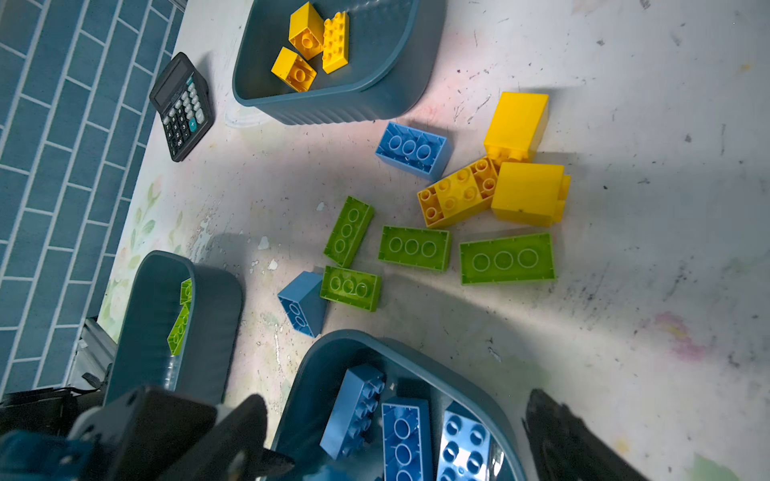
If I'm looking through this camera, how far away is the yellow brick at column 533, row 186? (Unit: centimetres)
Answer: 17.9 cm
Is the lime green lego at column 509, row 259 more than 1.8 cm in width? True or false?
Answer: True
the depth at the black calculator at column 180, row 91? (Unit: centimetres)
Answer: 49.7 cm
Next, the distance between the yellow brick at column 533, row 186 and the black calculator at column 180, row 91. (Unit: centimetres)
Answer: 62.2 cm
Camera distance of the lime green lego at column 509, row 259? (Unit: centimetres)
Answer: 19.9 cm
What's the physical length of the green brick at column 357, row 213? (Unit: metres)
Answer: 0.064 m
